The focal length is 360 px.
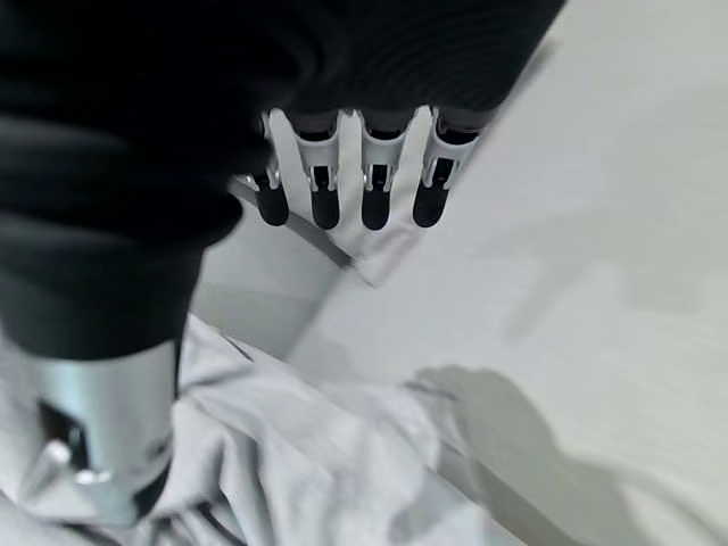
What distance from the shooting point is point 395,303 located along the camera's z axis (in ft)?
1.458

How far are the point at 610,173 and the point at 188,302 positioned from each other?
35.2cm

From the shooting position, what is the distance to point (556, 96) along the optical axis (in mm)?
396

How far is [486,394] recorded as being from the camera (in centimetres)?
28.2

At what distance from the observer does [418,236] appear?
1.570ft

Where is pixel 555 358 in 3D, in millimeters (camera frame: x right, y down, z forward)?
(148, 49, 256)

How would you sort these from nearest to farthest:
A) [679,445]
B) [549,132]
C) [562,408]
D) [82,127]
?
[82,127] < [679,445] < [562,408] < [549,132]

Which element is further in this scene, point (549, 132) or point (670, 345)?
point (549, 132)

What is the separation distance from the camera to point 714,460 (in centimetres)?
17.4

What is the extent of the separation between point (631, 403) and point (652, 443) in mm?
23

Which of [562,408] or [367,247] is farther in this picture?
[367,247]

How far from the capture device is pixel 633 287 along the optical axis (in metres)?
0.241

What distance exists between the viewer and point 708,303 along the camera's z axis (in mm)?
206

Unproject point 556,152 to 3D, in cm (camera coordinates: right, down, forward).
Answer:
(20.6, -13.5, 35.3)

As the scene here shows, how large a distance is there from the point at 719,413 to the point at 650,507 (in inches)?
2.36

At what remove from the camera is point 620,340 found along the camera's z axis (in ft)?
0.758

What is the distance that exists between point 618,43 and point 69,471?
52.0 cm

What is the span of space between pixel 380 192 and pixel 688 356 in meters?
0.198

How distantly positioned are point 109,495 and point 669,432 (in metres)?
0.255

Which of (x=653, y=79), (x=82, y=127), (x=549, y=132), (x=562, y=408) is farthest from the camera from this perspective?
(x=549, y=132)

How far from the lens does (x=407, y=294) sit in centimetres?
43.3

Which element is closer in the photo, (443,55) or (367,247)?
(443,55)

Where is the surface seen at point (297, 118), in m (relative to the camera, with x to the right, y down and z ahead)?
(-0.015, -0.053, 0.111)
